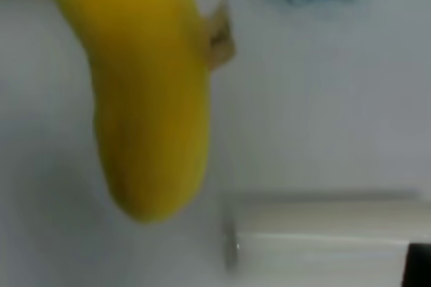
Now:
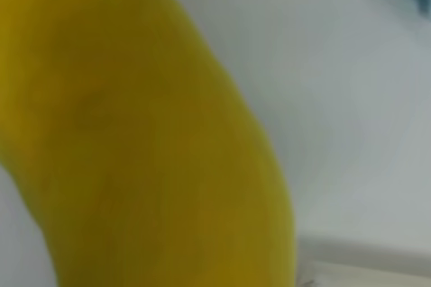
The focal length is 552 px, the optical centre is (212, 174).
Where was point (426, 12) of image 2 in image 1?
out of view
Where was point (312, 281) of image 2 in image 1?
[232, 218]
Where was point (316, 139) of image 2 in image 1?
[221, 112]
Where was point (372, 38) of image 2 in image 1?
[253, 26]
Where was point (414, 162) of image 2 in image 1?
[303, 118]
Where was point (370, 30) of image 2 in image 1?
[250, 20]
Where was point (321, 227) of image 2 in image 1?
[236, 180]
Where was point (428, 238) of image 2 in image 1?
[324, 175]
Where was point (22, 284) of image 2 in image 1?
out of view
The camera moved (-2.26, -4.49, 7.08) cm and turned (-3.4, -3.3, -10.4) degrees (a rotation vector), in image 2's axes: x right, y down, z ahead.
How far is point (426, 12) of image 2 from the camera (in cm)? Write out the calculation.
In image 1: out of view, so can't triangulate
Estimated depth ≈ 35.7 cm
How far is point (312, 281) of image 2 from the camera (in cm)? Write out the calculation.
In image 1: (232, 218)
Lens distortion: small
Without the rotation = (232, 218) rotated by (3.4, 3.3, 10.4) degrees = (258, 191)
Disparity in y = 191 − 281 = -90 px
Pixels from centre = 191 − 174 = 17 px
Depth = (focal length × move down − pixels from centre × move ahead) / disparity = (552 × (-4.49) − 17 × 7.08) / (-90) = (-2478.48 − 120.36) / (-90) = -2598.84 / (-90) = 28.9 cm
